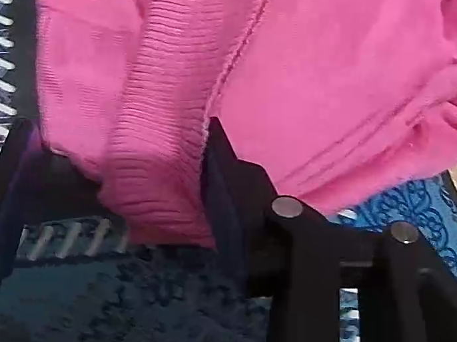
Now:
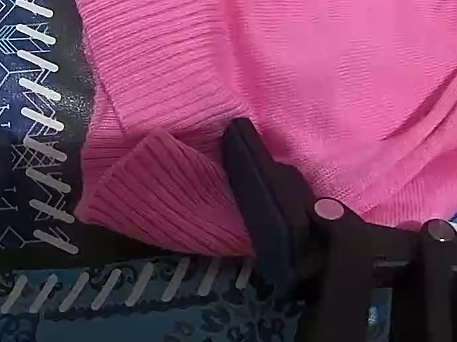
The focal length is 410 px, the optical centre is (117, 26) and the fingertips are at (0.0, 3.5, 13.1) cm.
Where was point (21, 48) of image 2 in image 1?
out of view
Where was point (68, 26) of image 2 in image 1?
[23, 33]
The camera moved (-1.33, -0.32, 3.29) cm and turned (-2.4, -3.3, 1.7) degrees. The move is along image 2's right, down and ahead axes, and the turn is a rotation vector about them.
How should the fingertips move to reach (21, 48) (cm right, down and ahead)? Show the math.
Match in image 1: out of view, so can't triangulate
Estimated depth ≈ 13.7 cm
Right of the camera = (x - centre x) × depth / focal length = (21 - 117) × 13.7 / 410 = -3.2 cm
Down from the camera = (y - centre y) × depth / focal length = (48 - 26) × 13.7 / 410 = 0.7 cm
From the fingertips = (right, down, depth) - fingertips = (-3.2, 0.7, 13.7) - (0.0, 3.5, 13.1) = (-3.2, -2.8, 0.6) cm
If I closed now, would that point be between the fingertips? no
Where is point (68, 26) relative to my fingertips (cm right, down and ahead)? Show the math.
Match in image 1: (23, 33)
Lens distortion: too large to triangulate
Estimated depth ≈ 14.0 cm
Right of the camera = (x - centre x) × depth / focal length = (68 - 117) × 14.0 / 410 = -1.7 cm
Down from the camera = (y - centre y) × depth / focal length = (26 - 26) × 14.0 / 410 = 0.0 cm
From the fingertips = (right, down, depth) - fingertips = (-1.7, 0.0, 14.0) - (0.0, 3.5, 13.1) = (-1.7, -3.5, 0.9) cm
If I closed now, would that point be between the fingertips? no
